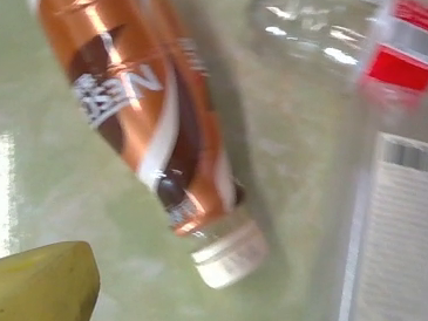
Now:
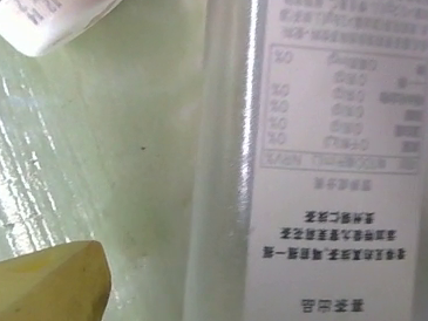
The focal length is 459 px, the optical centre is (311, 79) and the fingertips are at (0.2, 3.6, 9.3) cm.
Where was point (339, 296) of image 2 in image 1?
out of view
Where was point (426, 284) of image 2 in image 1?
out of view
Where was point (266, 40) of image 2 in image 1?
[356, 305]
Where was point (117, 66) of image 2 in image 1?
[248, 296]
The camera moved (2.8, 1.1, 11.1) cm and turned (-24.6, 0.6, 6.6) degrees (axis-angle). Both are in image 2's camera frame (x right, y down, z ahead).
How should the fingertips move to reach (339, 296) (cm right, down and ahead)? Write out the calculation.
In image 1: out of view, so can't triangulate
Estimated depth ≈ 8.5 cm
Right of the camera = (x - centre x) * depth / focal length = (339 - 311) * 8.5 / 459 = 0.5 cm
Down from the camera = (y - centre y) * depth / focal length = (296 - 79) * 8.5 / 459 = 4.0 cm
Offset = (right, down, depth) - fingertips = (0.5, 4.0, 8.5) - (0.2, 3.6, 9.3) = (0.3, 0.4, -0.8) cm
Between the fingers? yes
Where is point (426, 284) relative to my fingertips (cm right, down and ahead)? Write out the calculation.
In image 1: out of view, so can't triangulate
Estimated depth ≈ 9.1 cm
Right of the camera = (x - centre x) * depth / focal length = (426 - 311) * 9.1 / 459 = 2.3 cm
Down from the camera = (y - centre y) * depth / focal length = (284 - 79) * 9.1 / 459 = 4.1 cm
Offset = (right, down, depth) - fingertips = (2.3, 4.1, 9.1) - (0.2, 3.6, 9.3) = (2.1, 0.5, -0.2) cm
Between the fingers? maybe
